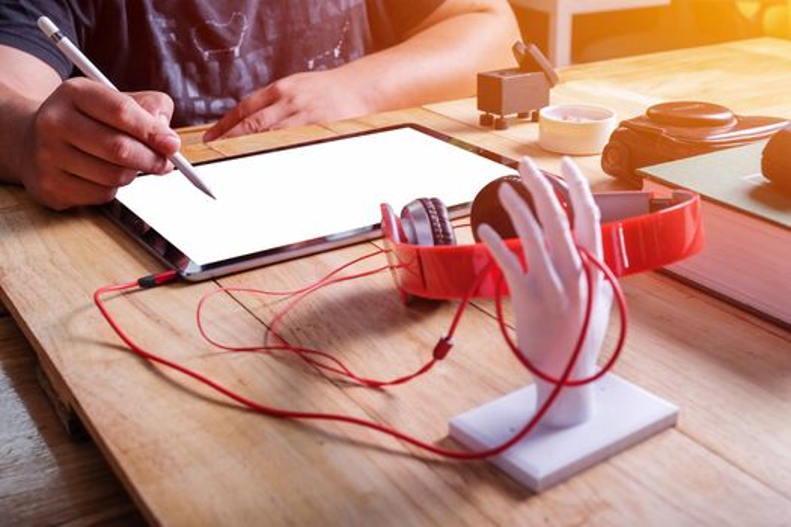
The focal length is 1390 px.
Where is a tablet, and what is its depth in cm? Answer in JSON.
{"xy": [299, 198], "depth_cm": 102.5}
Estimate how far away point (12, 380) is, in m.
0.90
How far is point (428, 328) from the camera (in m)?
0.83
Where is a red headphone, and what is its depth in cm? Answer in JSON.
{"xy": [460, 267], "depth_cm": 76.0}
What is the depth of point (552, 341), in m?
0.68
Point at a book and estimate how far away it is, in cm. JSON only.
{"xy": [736, 229], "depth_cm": 84.1}
